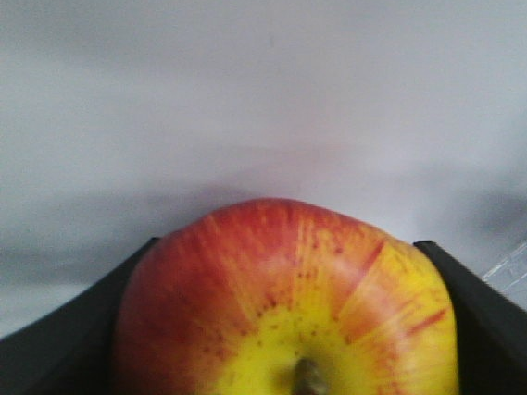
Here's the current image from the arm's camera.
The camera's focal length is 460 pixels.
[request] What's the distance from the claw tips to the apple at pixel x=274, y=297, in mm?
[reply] roughly 37 mm
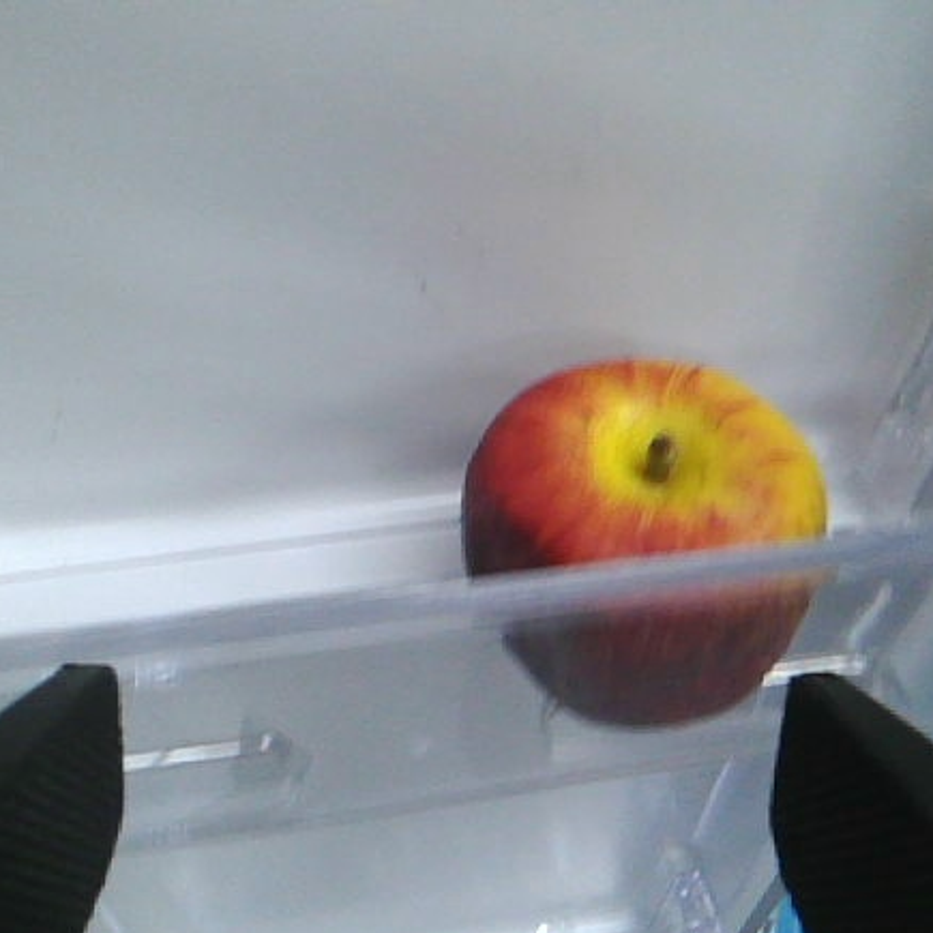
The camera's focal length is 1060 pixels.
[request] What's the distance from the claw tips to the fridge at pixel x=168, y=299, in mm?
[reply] roughly 137 mm
